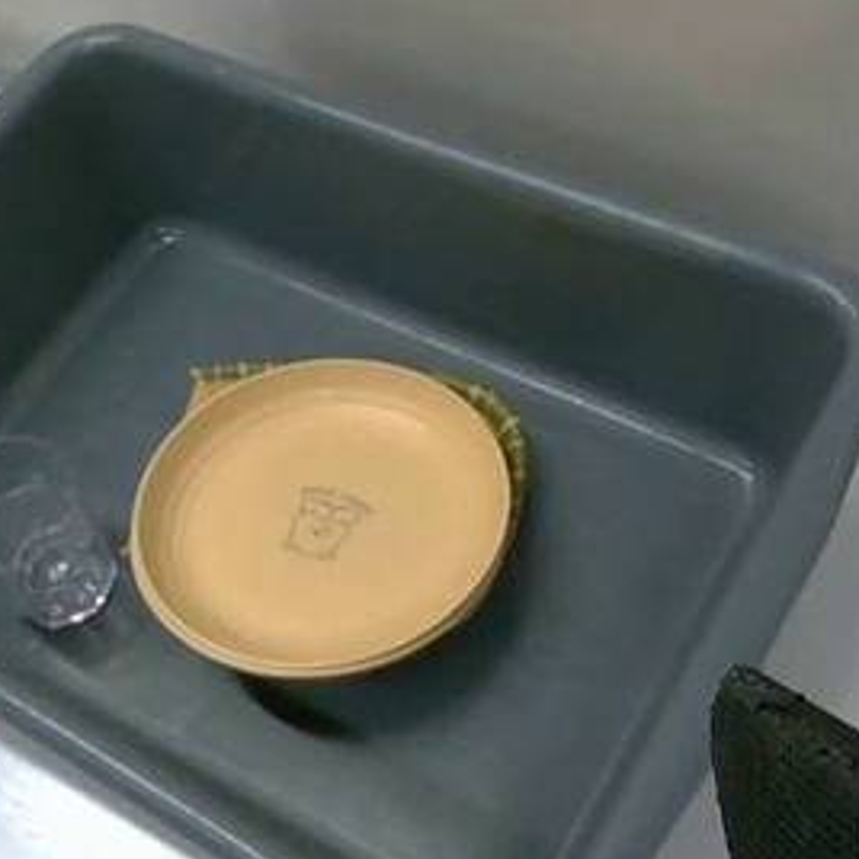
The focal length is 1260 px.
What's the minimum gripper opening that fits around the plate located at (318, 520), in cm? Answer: I'd say 20.1 cm.
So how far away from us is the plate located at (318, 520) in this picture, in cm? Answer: Somewhere near 67.8 cm.
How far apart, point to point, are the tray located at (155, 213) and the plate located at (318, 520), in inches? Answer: roughly 10.7 in
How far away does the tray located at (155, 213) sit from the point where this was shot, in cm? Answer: The camera is 82.2 cm from the tray located at (155, 213).
